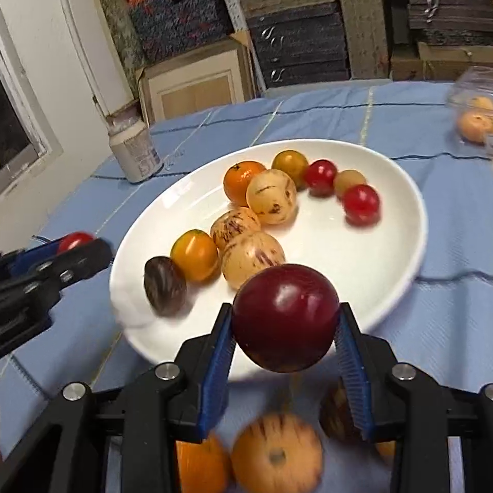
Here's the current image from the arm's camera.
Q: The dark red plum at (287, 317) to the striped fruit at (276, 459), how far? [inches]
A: I'd say 3.1 inches.
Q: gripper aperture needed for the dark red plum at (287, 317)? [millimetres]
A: I'd estimate 37 millimetres.
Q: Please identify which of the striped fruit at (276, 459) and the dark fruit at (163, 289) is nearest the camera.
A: The striped fruit is closer.
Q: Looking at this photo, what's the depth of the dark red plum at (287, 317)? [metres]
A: The dark red plum at (287, 317) sits about 0.101 metres away.
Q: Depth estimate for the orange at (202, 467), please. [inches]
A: It's about 4.6 inches away.
